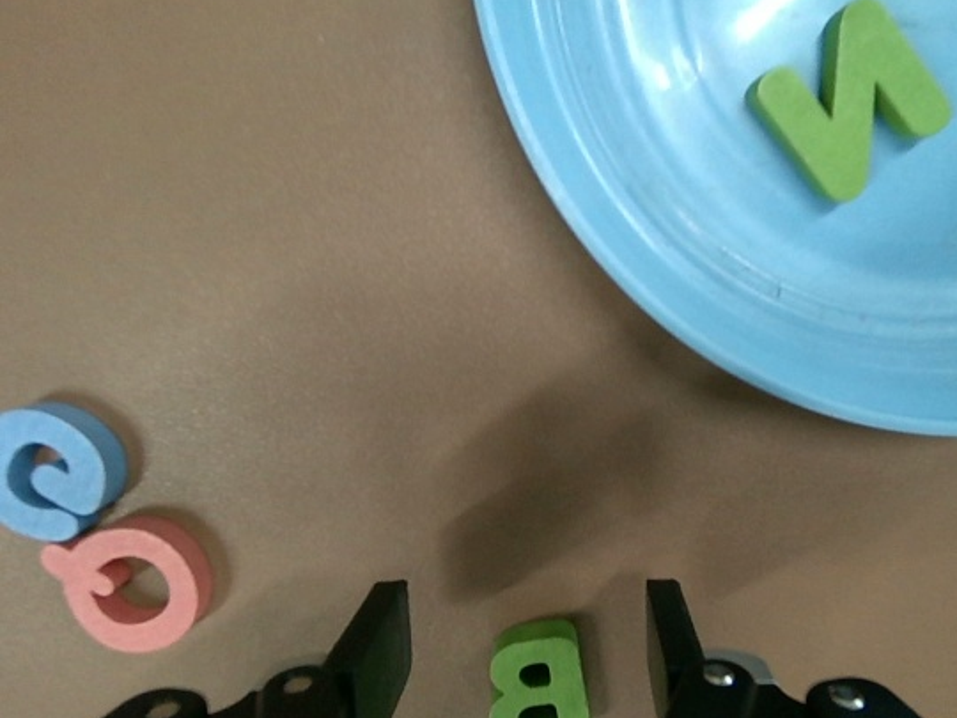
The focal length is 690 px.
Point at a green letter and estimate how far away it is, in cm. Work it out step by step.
Pixel: (872, 66)
Edge pixels: (790, 153), (913, 52)
Apparent size = √((913 − 790)² + (153 − 52)²) = 159 px
Real size ≈ 3.1 cm
Distance = focal length × real size / apparent size = 690 × 3.1 / 159 = 13.5 cm
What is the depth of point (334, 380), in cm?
16.2
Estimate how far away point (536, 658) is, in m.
0.167
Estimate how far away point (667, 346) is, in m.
0.159
